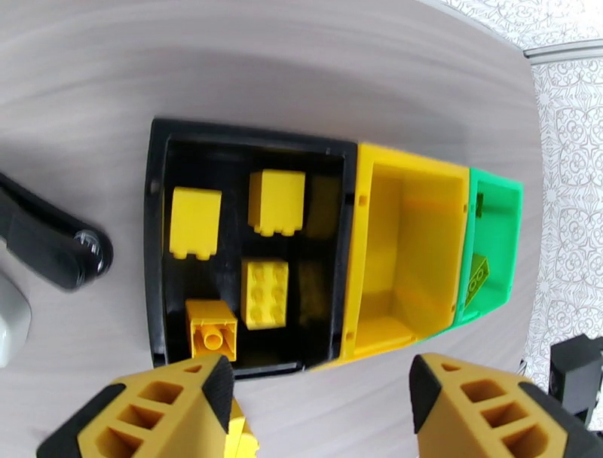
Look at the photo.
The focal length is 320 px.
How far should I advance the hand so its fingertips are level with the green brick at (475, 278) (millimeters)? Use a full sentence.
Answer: Only counting the approach direction, the green brick at (475, 278) is forward of the fingertip plane by 194 millimeters.
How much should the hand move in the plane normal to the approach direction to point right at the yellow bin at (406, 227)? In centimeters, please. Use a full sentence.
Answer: To line the gripper up with the yellow bin at (406, 227) in its own frame, it should move 9.1 centimeters right and 5.9 centimeters down.
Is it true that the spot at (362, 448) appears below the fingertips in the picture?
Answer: Yes.
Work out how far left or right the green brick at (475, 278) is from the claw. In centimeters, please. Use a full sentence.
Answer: Lining my fingers up with the green brick at (475, 278) takes a sideways move of 18.3 centimeters right.
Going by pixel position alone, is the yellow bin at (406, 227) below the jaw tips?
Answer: No.
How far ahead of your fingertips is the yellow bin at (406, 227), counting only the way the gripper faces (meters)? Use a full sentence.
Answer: Along the tool axis, the yellow bin at (406, 227) sits beyond the tool tip by 0.207 meters.
